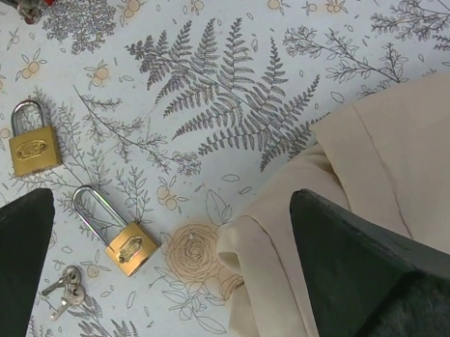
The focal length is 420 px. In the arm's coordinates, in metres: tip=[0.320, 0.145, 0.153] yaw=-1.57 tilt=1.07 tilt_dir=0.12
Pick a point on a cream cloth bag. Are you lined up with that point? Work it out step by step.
Cream cloth bag: pixel (444, 156)
Where the gripper would land, going straight down: (219, 212)
Error right in the image ≈ 0.128 m
Error up in the image ≈ 0.027 m
Image right, in the arm's axes = (cos(yaw), sin(yaw)) = (cos(-1.57), sin(-1.57)) = (0.001, -1.000)
Image up, in the arm's axes = (-sin(yaw), cos(yaw)) = (1.000, 0.001)
Move = error right · image right + error up · image up = 0.128 · (0.001, -1.000) + 0.027 · (1.000, 0.001) = (0.027, -0.128) m
New position = tip + move = (0.320, 0.145) + (0.027, -0.128) = (0.347, 0.017) m
Length of the move = √(0.027² + (-0.128)²) = 0.131 m
Lined up (within 0.02 m)? 0.131 ≥ 0.02, so no
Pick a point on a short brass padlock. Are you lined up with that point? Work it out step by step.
Short brass padlock: pixel (35, 145)
Where the gripper would land, going straight down: (219, 212)
Error right in the image ≈ -0.138 m
Error up in the image ≈ 0.052 m
Image right, in the arm's axes = (cos(yaw), sin(yaw)) = (cos(-1.57), sin(-1.57)) = (0.001, -1.000)
Image up, in the arm's axes = (-sin(yaw), cos(yaw)) = (1.000, 0.001)
Move = error right · image right + error up · image up = -0.138 · (0.001, -1.000) + 0.052 · (1.000, 0.001) = (0.052, 0.138) m
New position = tip + move = (0.320, 0.145) + (0.052, 0.138) = (0.372, 0.283) m
Length of the move = √(0.052² + 0.138²) = 0.147 m
Lined up (within 0.02 m)? 0.147 ≥ 0.02, so no
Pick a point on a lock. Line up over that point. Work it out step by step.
Lock: pixel (131, 248)
Where the gripper would land, going straight down: (219, 212)
Error right in the image ≈ -0.060 m
Error up in the image ≈ -0.024 m
Image right, in the arm's axes = (cos(yaw), sin(yaw)) = (cos(-1.57), sin(-1.57)) = (0.001, -1.000)
Image up, in the arm's axes = (-sin(yaw), cos(yaw)) = (1.000, 0.001)
Move = error right · image right + error up · image up = -0.060 · (0.001, -1.000) + (-0.024) · (1.000, 0.001) = (-0.024, 0.060) m
New position = tip + move = (0.320, 0.145) + (-0.024, 0.060) = (0.296, 0.205) m
Length of the move = √((-0.024)² + 0.060²) = 0.065 m
Lined up to begin with (within 0.02 m)? 0.065 ≥ 0.02, so no
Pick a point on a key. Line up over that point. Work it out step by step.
Key: pixel (74, 292)
Where the gripper would land, going straight down: (219, 212)
Error right in the image ≈ -0.107 m
Error up in the image ≈ -0.056 m
Image right, in the arm's axes = (cos(yaw), sin(yaw)) = (cos(-1.57), sin(-1.57)) = (0.001, -1.000)
Image up, in the arm's axes = (-sin(yaw), cos(yaw)) = (1.000, 0.001)
Move = error right · image right + error up · image up = -0.107 · (0.001, -1.000) + (-0.056) · (1.000, 0.001) = (-0.056, 0.107) m
New position = tip + move = (0.320, 0.145) + (-0.056, 0.107) = (0.264, 0.252) m
Length of the move = √((-0.056)² + 0.107²) = 0.121 m
Lined up to begin with (within 0.02 m)? 0.121 ≥ 0.02, so no
